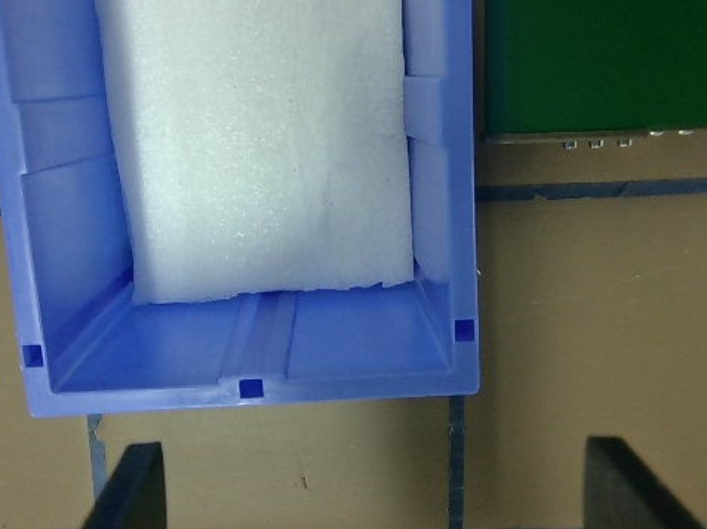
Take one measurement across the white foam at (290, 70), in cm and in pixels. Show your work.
Actual size ≈ 16.7 cm
Opposite edges: (106, 77), (402, 66)
Apparent size = √((402 - 106)² + (77 - 66)²) = 296 px
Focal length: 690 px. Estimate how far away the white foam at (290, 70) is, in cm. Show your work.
Distance = focal length · actual size / apparent size = 690 · 16.7 / 296 = 38.9 cm
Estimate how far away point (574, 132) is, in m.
0.358
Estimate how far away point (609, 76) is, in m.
0.352
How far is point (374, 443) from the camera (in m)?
0.466
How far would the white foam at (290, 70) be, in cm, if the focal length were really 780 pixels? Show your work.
Distance = focal length · actual size / apparent size = 780 · 16.7 / 296 = 44.0 cm
